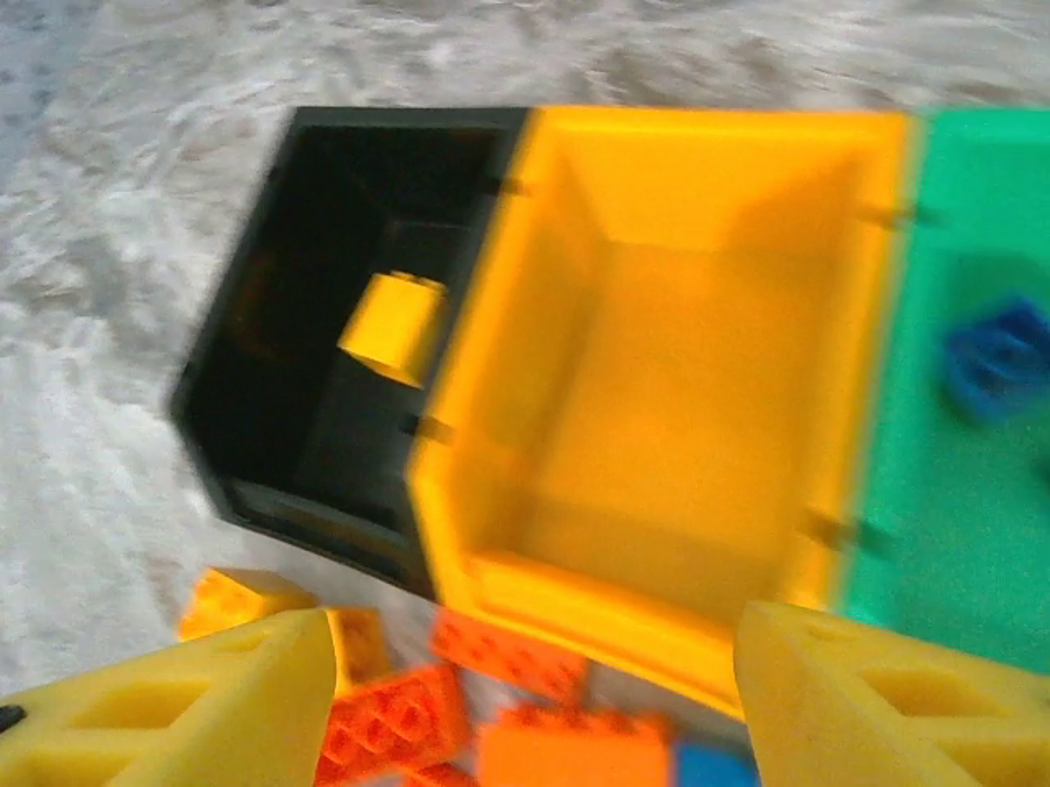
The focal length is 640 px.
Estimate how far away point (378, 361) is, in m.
0.275
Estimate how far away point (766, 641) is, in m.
0.082
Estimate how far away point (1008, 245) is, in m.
0.209
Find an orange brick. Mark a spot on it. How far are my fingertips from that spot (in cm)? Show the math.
Where the fingertips would meet: at (534, 636), depth ~ 9.3 cm
Orange brick: at (519, 659), depth ~ 24.0 cm
Forward = object depth - fingertip depth = 24.0 - 9.3 = 14.7 cm
Right of the fingertips ~ -0.4 cm
Down from the fingertips ~ 6.4 cm
Total distance = sqrt(forward**2 + right**2 + down**2) = sqrt(14.7**2 + (-0.4)**2 + 6.4**2) = 16.0 cm
